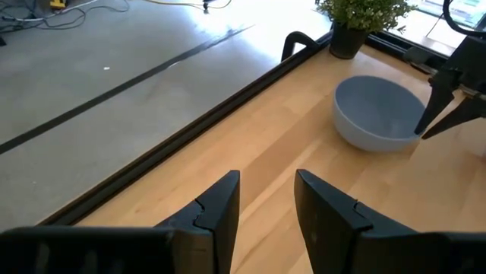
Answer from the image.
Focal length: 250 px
(1) How far does the arm still need to advance before the fingertips are even with the blue bowl @ (378, 109)?
Solution: 35.3 centimetres
(2) What lateral correction lines the TCP up with the blue bowl @ (378, 109)?
Solution: 23.8 centimetres right
